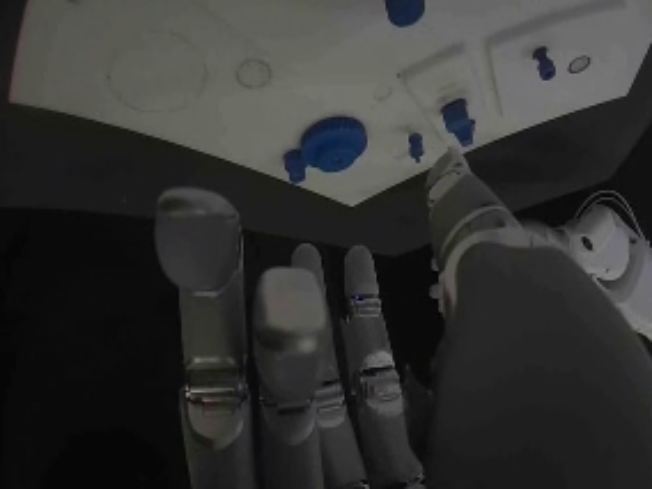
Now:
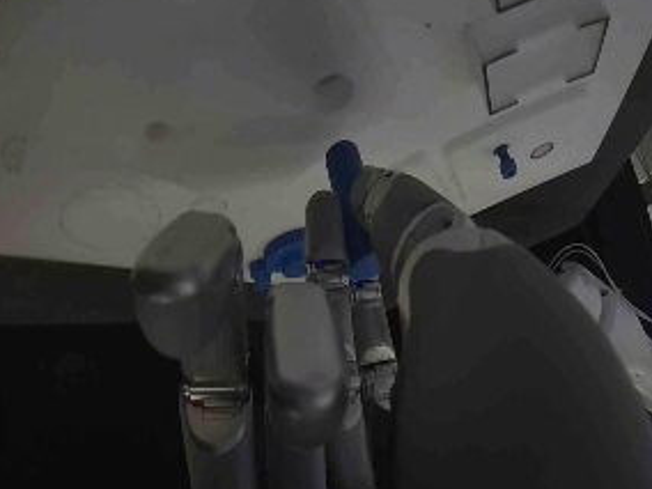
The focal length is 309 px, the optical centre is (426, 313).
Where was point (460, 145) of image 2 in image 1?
[500, 41]
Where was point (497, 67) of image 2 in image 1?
out of view
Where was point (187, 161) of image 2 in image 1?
[244, 2]
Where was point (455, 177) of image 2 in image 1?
[493, 80]
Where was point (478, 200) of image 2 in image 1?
[515, 118]
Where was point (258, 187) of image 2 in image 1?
[306, 48]
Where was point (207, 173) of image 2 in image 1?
[261, 21]
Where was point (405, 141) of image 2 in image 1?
[449, 26]
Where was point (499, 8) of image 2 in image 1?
out of view
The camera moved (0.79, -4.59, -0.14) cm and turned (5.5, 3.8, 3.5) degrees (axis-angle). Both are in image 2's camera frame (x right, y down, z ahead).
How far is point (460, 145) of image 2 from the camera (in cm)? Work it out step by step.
Match in image 1: (500, 41)
Lens distortion: too large to triangulate
Estimated depth ≈ 20.6 cm
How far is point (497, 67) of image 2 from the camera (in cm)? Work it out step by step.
Match in image 1: out of view, so can't triangulate
Estimated depth ≈ 12.3 cm
